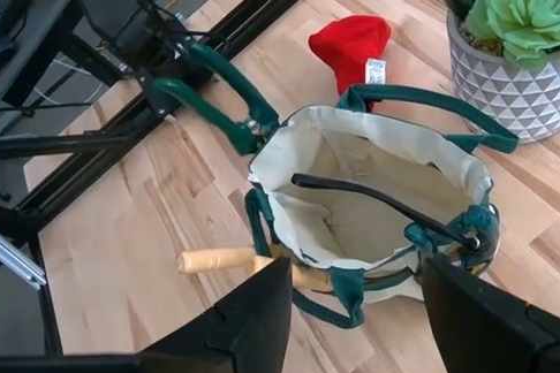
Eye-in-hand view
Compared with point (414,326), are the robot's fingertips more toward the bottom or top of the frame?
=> top
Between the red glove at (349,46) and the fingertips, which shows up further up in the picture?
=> the red glove at (349,46)
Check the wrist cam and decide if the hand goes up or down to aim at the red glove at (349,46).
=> up
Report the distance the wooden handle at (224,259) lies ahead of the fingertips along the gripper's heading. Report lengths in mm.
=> 153
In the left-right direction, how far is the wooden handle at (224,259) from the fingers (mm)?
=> left by 90
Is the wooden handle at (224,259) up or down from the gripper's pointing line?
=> down
